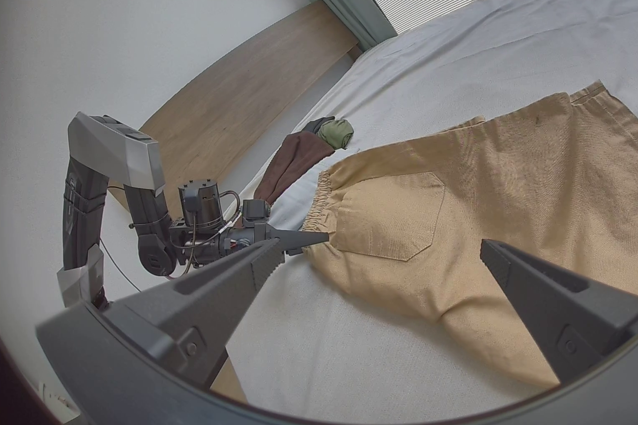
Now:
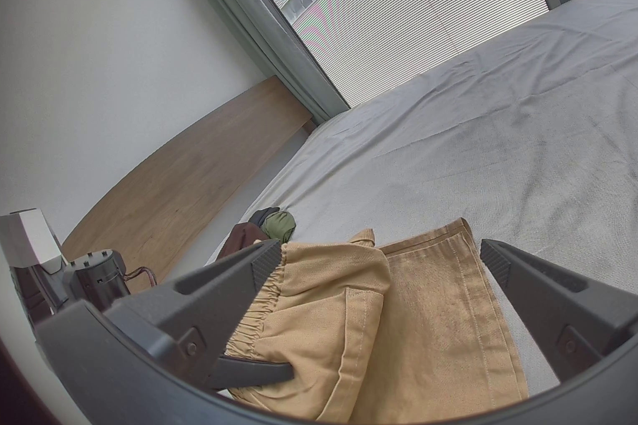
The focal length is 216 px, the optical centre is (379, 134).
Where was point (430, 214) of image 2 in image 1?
[515, 105]
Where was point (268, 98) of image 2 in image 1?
[314, 21]
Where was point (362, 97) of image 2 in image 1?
[411, 25]
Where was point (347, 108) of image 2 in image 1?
[395, 34]
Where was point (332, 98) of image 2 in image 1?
[381, 23]
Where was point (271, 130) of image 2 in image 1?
[318, 53]
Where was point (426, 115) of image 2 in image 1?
[493, 29]
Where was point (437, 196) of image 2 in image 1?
[520, 91]
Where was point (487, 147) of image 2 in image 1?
[568, 52]
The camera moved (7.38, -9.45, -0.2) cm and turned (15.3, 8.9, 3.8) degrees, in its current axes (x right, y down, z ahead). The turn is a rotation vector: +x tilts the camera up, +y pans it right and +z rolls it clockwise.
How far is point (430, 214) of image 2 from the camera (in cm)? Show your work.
Same point in image 1: (515, 105)
Lens distortion: too large to triangulate
Estimated depth ≈ 31.1 cm
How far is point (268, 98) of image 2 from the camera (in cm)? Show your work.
Same point in image 1: (314, 21)
Lens distortion: too large to triangulate
Estimated depth ≈ 124.9 cm
